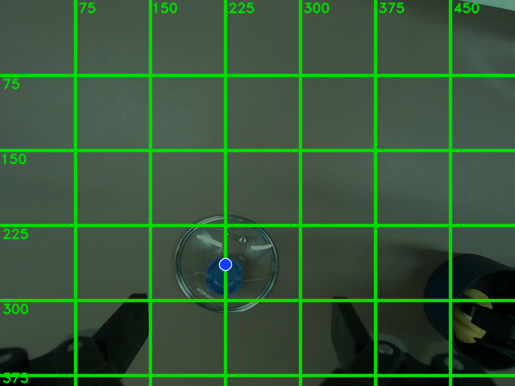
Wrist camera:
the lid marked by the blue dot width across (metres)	0.17
